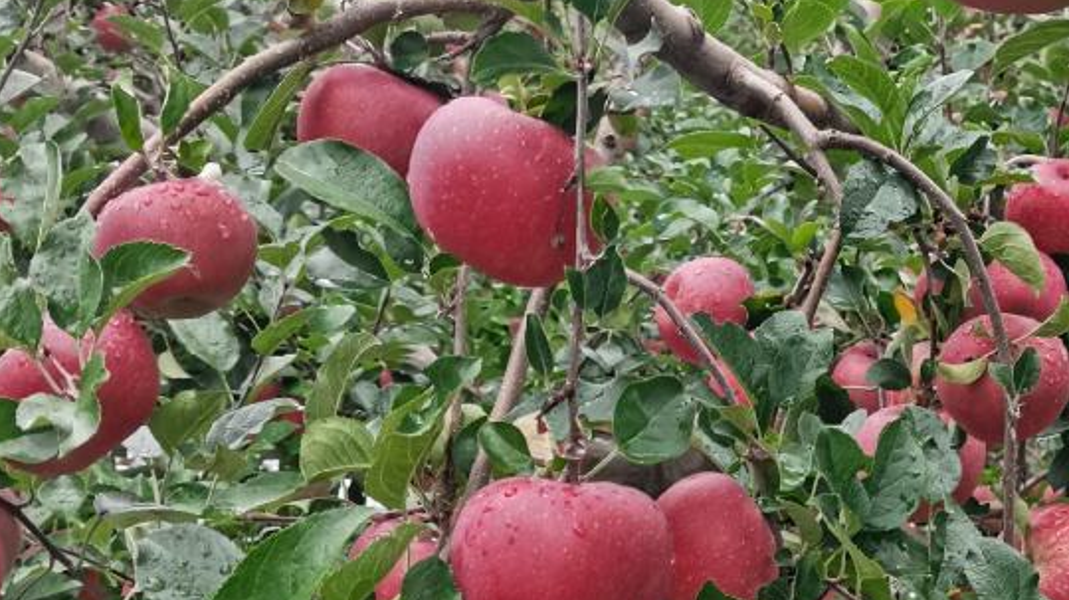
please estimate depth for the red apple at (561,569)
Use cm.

It's about 58.8cm away.

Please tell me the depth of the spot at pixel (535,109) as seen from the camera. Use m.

Maybe 0.679m.

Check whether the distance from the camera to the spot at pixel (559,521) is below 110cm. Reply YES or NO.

YES

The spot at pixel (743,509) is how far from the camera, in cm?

Around 68.2cm.

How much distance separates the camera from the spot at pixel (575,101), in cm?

It's 67.6cm away.

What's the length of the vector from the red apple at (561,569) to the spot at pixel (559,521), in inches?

I get 0.7in.

